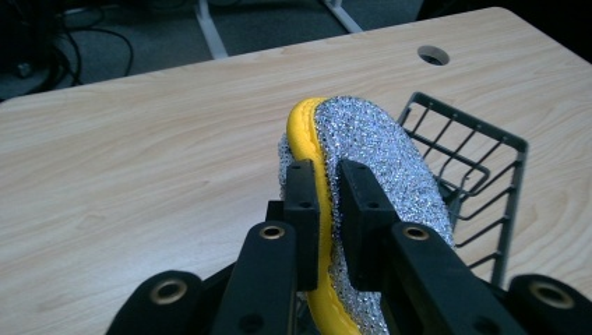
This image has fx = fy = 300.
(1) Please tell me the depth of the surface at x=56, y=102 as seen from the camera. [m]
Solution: About 0.32 meters
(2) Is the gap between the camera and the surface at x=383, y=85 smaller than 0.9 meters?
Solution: Yes
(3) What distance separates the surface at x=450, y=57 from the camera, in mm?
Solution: About 453 millimeters
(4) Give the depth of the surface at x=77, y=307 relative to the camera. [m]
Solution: About 0.22 meters
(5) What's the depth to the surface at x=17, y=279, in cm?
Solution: About 23 centimeters
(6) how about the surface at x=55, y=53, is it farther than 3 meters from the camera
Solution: No
